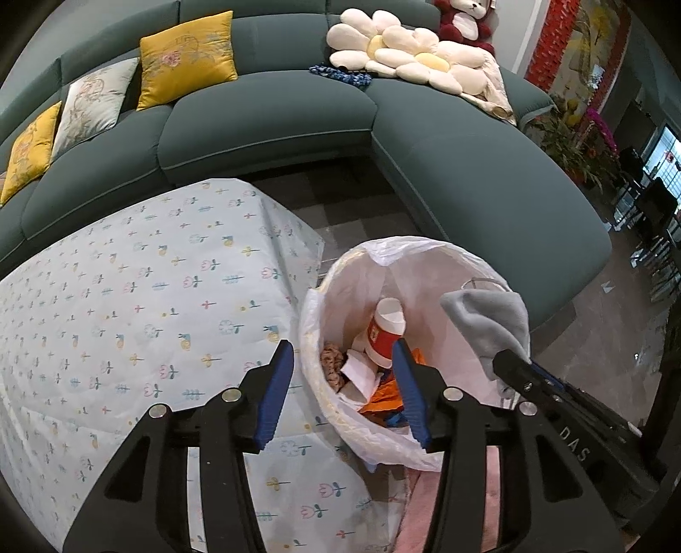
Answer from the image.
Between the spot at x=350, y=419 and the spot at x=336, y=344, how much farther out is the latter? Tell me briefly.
Roughly 17.8 centimetres.
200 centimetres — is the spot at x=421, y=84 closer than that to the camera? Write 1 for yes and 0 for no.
1
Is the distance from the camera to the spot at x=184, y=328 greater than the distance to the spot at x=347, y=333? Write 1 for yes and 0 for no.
0
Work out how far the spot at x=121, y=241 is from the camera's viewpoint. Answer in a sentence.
The depth is 29.0 centimetres.
